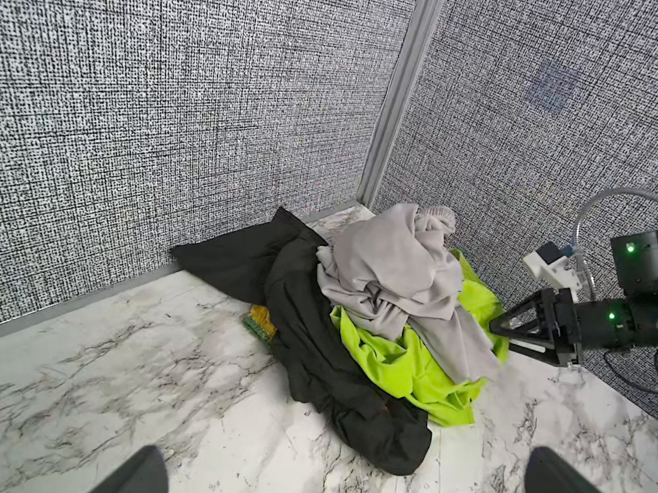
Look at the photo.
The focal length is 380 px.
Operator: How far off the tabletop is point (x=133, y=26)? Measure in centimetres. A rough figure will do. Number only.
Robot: 29
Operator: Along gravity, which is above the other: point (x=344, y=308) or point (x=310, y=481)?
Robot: point (x=344, y=308)
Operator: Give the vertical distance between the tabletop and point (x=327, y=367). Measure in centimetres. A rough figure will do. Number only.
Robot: 4
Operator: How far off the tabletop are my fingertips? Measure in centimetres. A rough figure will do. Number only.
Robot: 31
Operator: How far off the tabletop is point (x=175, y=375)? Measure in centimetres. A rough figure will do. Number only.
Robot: 0
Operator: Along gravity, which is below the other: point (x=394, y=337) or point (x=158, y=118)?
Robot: point (x=394, y=337)
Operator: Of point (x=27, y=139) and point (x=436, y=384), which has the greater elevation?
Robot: point (x=27, y=139)
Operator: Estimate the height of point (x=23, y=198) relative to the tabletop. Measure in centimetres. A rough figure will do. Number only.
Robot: 12
